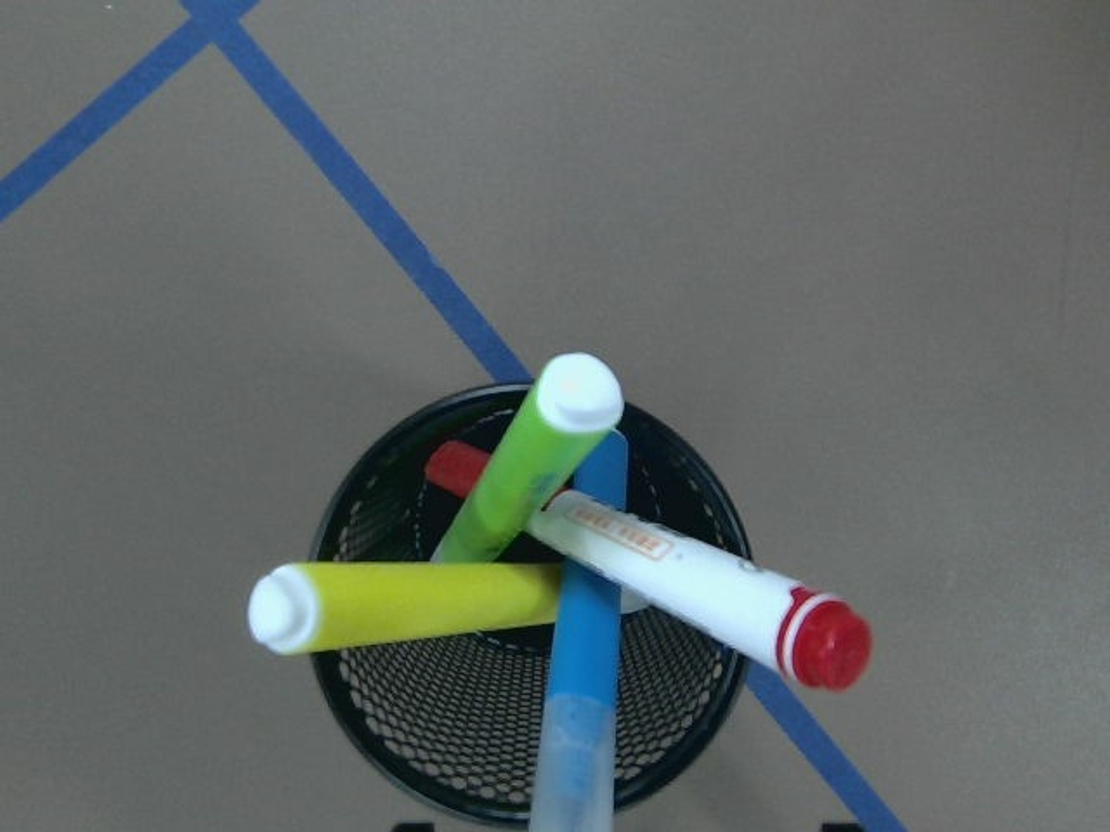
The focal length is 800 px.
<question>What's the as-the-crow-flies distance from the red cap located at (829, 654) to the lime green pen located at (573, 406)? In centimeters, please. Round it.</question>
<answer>6 centimetres.</answer>
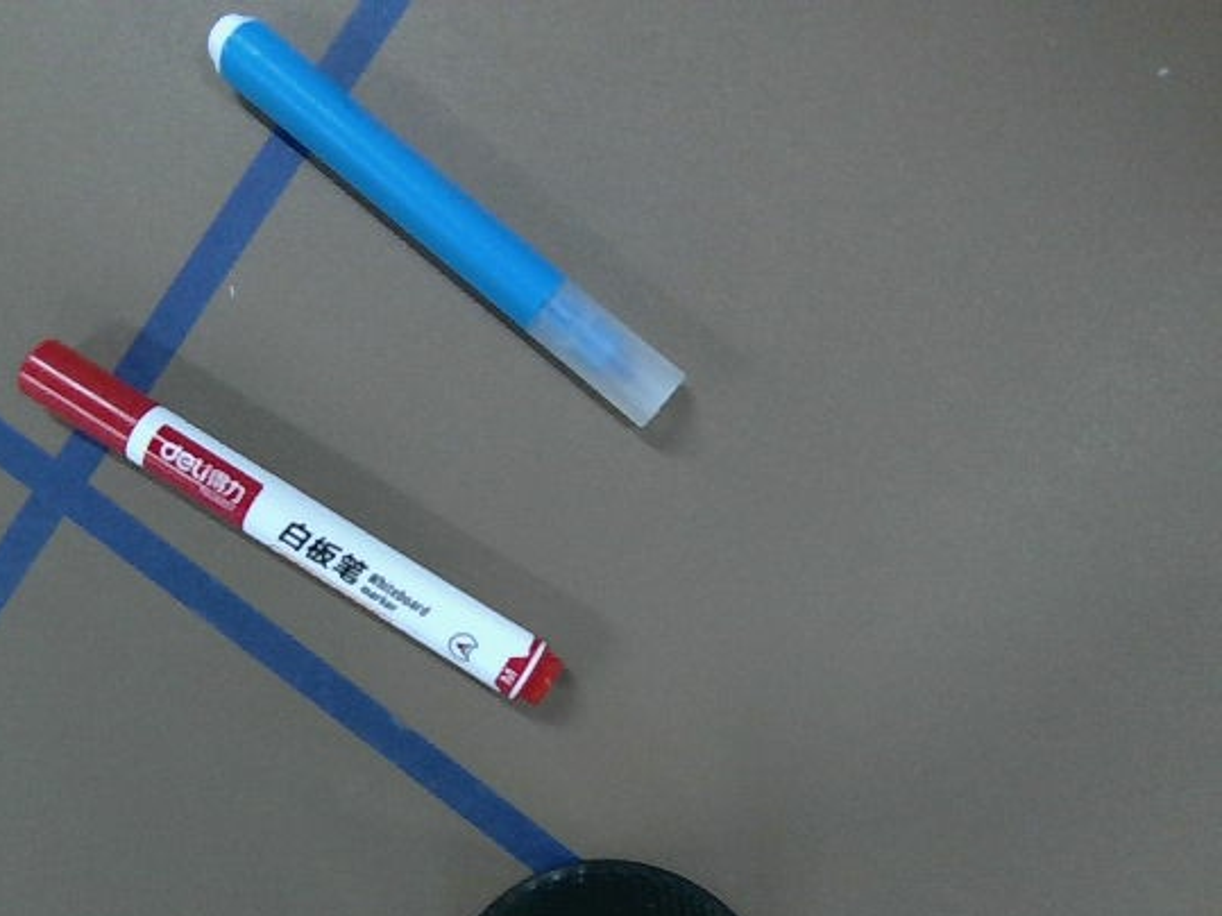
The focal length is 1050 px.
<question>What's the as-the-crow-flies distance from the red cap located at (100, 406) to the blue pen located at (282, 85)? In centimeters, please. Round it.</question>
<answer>8 centimetres.</answer>
